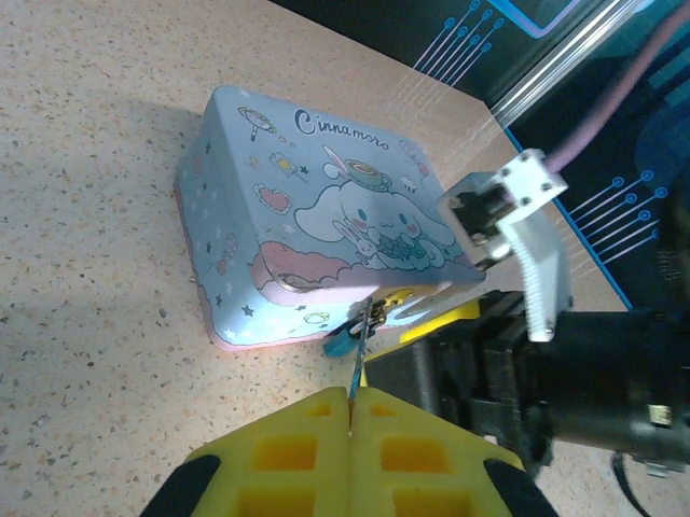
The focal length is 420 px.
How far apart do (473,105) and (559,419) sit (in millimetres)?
742

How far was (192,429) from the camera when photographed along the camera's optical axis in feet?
0.639

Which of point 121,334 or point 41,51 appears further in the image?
point 41,51

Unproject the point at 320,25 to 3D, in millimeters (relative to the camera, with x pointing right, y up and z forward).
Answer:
(-33, 318, 569)

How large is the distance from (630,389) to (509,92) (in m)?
0.826

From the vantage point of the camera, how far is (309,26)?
540 mm

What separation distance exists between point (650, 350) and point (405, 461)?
0.418 feet

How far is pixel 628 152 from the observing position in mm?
725

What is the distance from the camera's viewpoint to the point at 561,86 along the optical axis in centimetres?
81.0

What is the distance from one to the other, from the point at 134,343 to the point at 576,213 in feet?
2.639

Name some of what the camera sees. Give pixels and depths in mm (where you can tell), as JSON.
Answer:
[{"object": "key", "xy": [355, 379]}, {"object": "tin", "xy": [313, 215], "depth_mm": 211}, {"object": "table", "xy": [86, 162], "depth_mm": 239}, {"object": "padlock", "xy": [342, 344], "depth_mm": 257}]

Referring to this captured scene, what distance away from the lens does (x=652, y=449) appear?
0.488 feet

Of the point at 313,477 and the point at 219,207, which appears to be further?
the point at 219,207

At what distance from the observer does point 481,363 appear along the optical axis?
0.550 ft

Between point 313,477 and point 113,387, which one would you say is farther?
point 113,387

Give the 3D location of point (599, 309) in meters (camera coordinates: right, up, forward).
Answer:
(0.362, -0.074, 0.591)

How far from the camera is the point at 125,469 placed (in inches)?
6.74

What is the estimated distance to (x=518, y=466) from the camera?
0.062 meters
